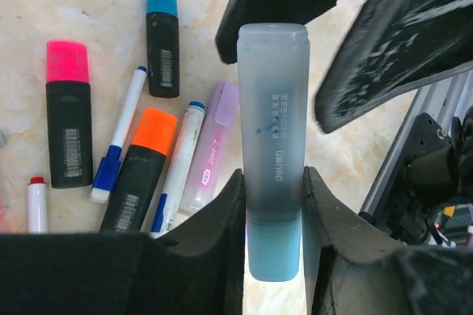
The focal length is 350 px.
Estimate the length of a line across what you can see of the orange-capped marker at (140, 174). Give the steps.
True size ≈ 2.6 cm
Edge pixels: (121, 167), (158, 181)
Size in pixels = √((158 - 121)² + (181 - 167)²) = 40 px
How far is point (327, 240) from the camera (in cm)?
7.6
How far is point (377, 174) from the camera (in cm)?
38.7
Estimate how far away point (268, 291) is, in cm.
28.0
